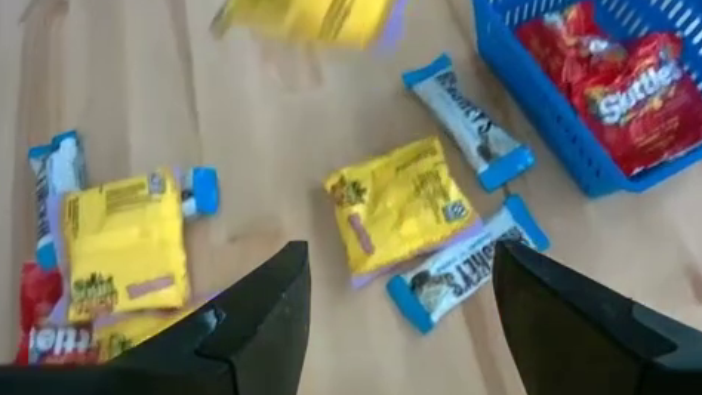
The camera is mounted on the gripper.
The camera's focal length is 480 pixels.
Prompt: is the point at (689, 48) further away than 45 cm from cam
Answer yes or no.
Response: no

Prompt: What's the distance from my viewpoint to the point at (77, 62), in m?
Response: about 0.348 m

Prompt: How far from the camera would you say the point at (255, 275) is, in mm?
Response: about 87 mm

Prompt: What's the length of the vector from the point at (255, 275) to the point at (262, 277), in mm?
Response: about 2 mm

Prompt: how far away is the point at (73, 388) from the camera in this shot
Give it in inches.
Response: about 1.4 in

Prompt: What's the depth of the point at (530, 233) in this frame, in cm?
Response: about 26.5 cm

